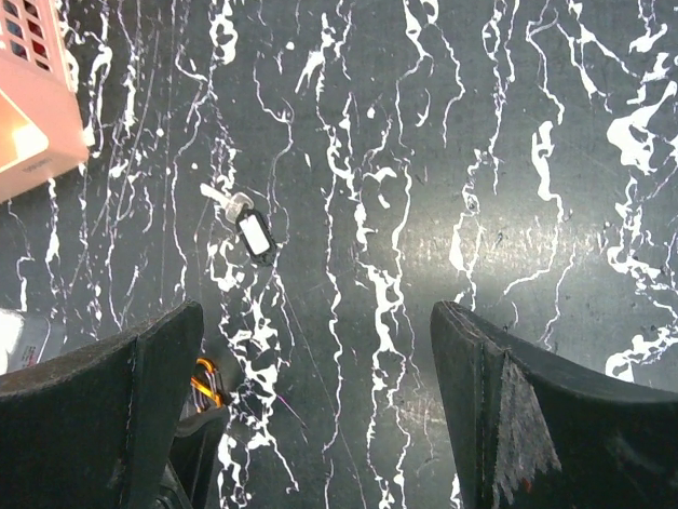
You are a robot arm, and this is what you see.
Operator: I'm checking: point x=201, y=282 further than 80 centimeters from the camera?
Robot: no
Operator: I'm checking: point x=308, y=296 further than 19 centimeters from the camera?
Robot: yes
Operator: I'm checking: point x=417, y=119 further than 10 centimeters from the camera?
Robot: yes
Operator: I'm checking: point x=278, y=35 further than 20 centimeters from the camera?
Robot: yes
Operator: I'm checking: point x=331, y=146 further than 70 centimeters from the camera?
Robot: no
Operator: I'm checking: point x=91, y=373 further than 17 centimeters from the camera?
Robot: no
